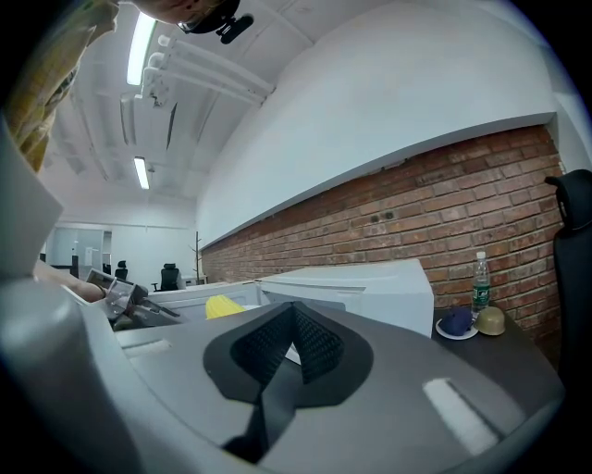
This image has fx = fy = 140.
Give the depth of the corn at (219, 306) relative to the camera. Give it in mm. 194 mm
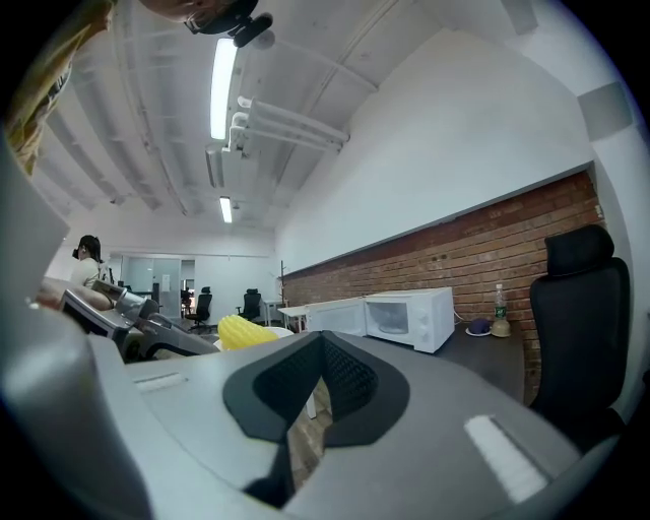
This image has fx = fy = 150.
Give the depth of the spot at (221, 166) relative to the camera. Give it in mm. 1701 mm
